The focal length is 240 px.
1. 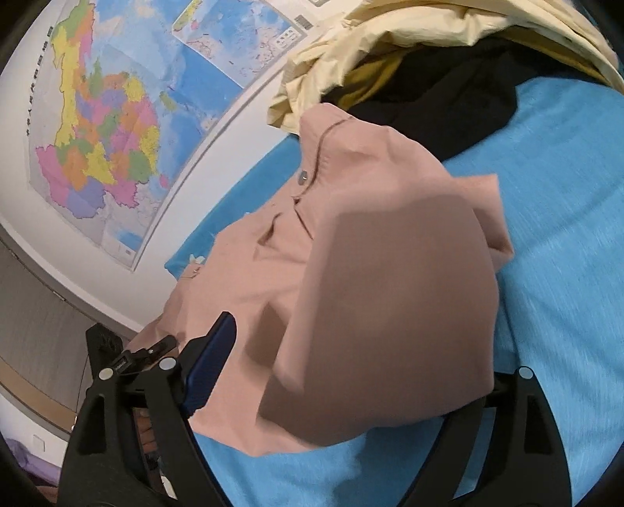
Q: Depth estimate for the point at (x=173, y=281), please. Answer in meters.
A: approx. 0.759 m
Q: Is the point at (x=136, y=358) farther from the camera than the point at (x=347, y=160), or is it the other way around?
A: the point at (x=136, y=358)
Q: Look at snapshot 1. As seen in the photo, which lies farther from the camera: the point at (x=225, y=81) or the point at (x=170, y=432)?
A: the point at (x=225, y=81)
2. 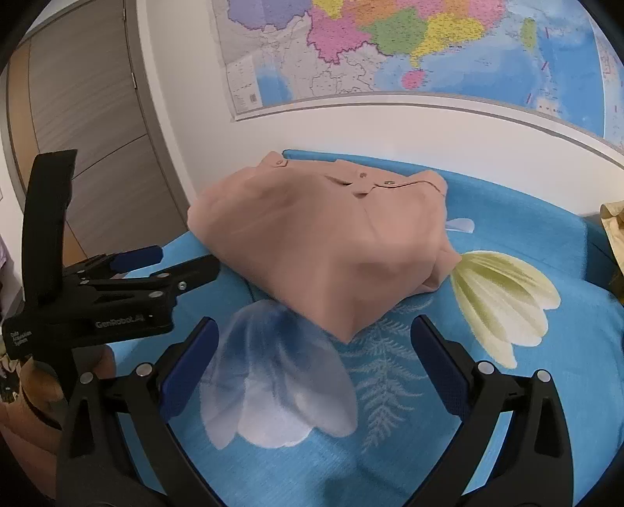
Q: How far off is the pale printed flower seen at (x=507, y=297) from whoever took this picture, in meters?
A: approx. 0.163 m
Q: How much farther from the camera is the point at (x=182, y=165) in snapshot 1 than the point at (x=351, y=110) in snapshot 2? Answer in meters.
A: 0.089 m
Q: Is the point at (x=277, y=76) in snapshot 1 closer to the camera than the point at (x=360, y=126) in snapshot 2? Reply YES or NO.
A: YES
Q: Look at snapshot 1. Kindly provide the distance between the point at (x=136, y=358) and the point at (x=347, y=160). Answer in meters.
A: approx. 0.302 m
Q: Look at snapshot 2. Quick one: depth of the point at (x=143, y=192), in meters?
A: approx. 0.982 m
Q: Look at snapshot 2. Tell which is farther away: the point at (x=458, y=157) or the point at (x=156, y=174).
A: the point at (x=156, y=174)
